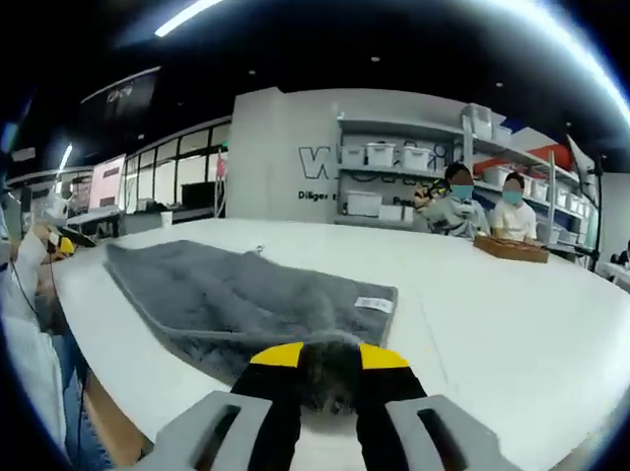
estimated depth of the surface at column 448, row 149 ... 236.0 cm
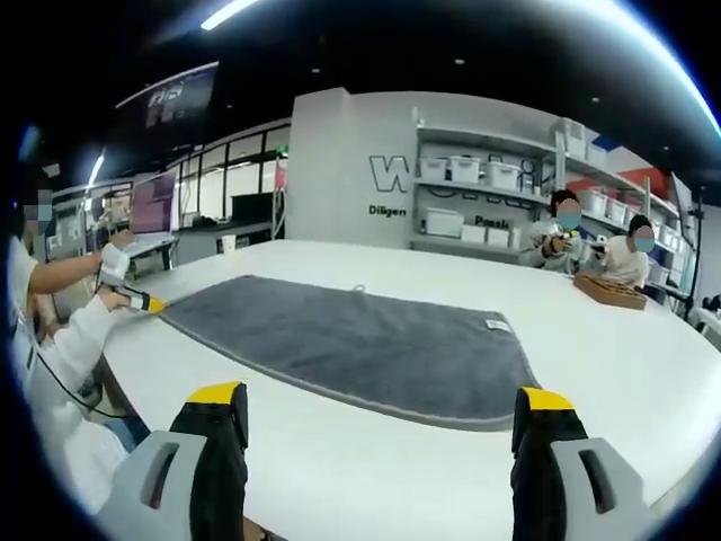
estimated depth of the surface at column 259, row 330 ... 37.0 cm
